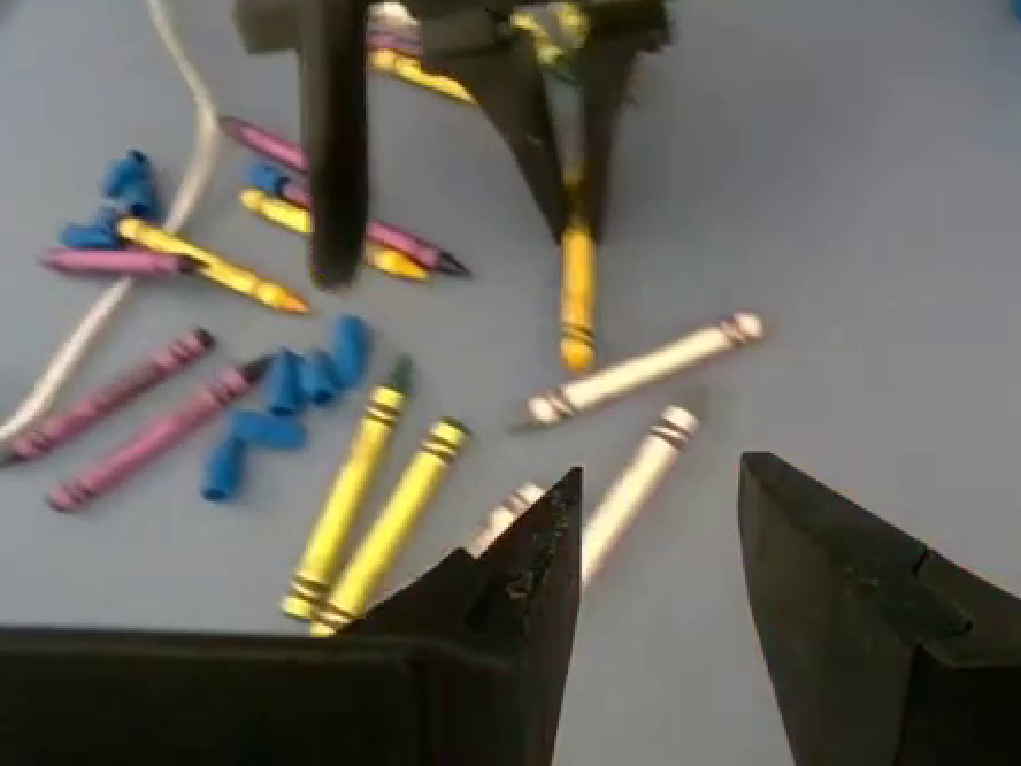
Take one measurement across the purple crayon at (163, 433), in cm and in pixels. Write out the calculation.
Actual span ≈ 9.0 cm
Edges: (55, 509), (270, 359)
Apparent span = sqrt((270 - 55)^2 + (509 - 359)^2) = 262 px
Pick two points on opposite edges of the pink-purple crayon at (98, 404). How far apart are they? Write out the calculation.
Actual span ≈ 9.2 cm
Edges: (0, 466), (211, 335)
Apparent span = sqrt((211 - 0)^2 + (466 - 335)^2) = 248 px
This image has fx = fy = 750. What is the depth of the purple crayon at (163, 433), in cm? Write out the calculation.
Distance = focal length * actual span / apparent span = 750 * 9.0 / 262 = 25.8 cm
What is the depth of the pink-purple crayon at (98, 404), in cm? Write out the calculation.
Distance = focal length * actual span / apparent span = 750 * 9.2 / 248 = 27.8 cm
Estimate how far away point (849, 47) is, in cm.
28.6
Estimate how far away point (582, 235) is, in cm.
26.4
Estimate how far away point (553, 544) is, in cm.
7.5
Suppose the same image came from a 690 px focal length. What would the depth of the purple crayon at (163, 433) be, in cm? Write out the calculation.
Distance = focal length * actual span / apparent span = 690 * 9.0 / 262 = 23.7 cm
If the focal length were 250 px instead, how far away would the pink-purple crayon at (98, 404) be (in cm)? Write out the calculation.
Distance = focal length * actual span / apparent span = 250 * 9.2 / 248 = 9.3 cm
